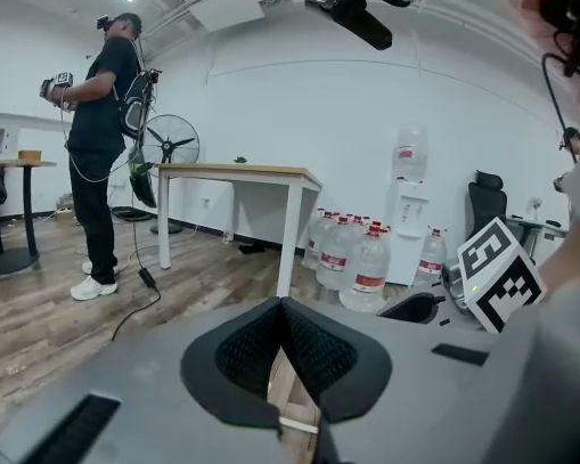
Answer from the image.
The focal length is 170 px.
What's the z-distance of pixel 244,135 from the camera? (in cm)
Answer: 162.9 cm
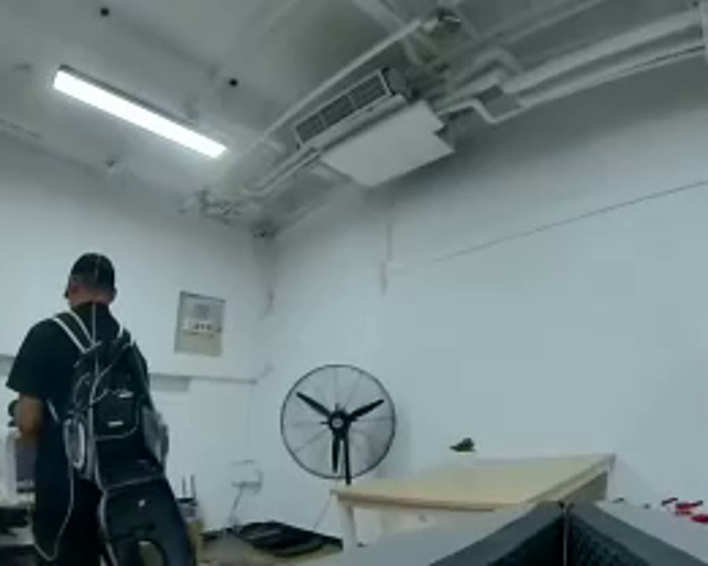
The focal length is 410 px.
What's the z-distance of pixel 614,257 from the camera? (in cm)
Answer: 184.1 cm
